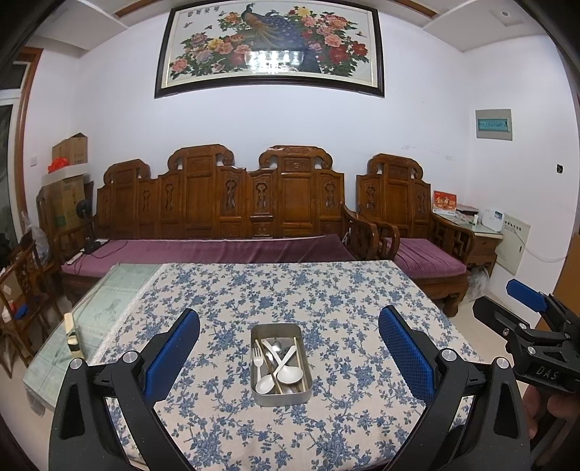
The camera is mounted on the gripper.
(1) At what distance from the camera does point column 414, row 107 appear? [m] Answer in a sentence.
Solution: The camera is 1.39m from point column 414, row 107.
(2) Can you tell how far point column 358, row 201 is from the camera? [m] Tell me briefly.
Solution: Somewhere near 1.62m.
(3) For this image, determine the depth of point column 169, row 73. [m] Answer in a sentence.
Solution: It's roughly 1.17m from the lens.
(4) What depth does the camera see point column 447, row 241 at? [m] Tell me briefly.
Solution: Looks like 1.40m.
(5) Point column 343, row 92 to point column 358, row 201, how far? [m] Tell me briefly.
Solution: Somewhere around 0.86m.
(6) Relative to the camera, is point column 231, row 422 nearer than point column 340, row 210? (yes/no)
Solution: Yes.
